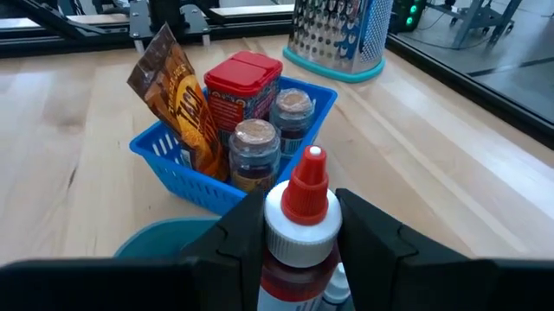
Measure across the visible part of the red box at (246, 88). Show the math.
Actual span ≈ 7.3 cm
Edges: (211, 112), (281, 66)
Span in the image = √((281 - 211)² + (112 - 66)²) = 84 px
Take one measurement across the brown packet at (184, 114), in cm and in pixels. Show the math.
Actual span ≈ 11.4 cm
Edges: (145, 50), (224, 180)
Span in the image = √((224 - 145)² + (180 - 50)²) = 152 px
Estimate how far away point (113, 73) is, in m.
0.389
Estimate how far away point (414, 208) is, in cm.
24.2
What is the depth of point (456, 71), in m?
0.411
